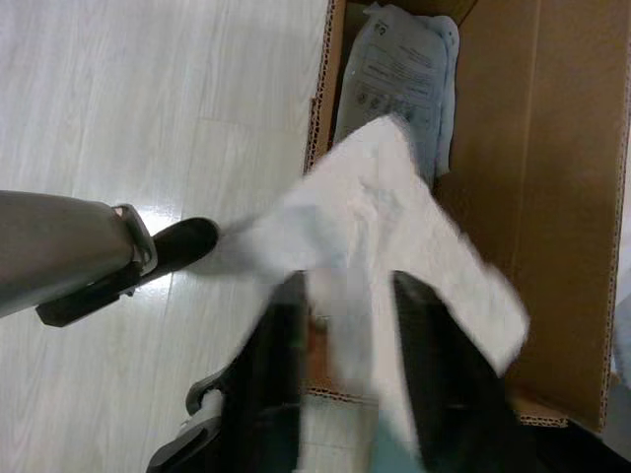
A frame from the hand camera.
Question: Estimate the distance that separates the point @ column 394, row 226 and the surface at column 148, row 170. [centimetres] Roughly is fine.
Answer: Around 55 centimetres.

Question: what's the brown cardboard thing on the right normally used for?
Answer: packing, shipping or storing items

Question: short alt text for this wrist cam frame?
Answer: Gripper with a white item over an open cardboard box

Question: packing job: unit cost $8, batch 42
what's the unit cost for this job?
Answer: $8

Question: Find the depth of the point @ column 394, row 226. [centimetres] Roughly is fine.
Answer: Around 17 centimetres.

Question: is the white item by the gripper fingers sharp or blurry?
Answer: blurry

